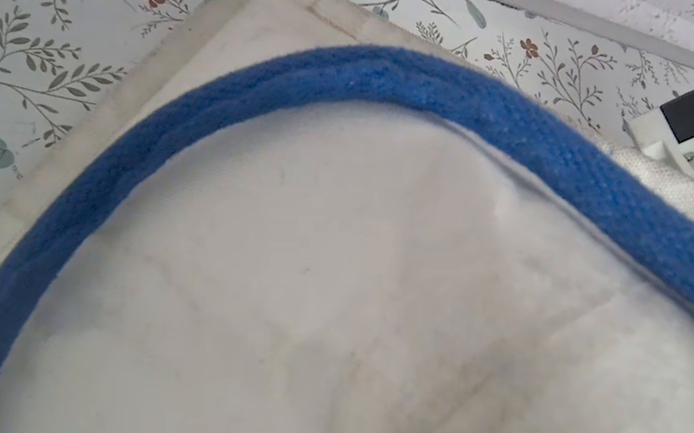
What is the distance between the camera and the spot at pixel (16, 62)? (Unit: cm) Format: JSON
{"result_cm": 32.3}
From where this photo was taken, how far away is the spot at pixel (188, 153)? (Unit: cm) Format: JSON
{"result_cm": 16.2}
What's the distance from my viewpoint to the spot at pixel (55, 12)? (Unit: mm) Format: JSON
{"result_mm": 340}
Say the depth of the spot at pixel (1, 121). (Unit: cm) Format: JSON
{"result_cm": 31.1}
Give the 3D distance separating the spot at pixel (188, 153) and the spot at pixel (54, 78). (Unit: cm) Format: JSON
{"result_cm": 21.4}
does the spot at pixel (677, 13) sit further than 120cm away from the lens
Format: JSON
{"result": false}
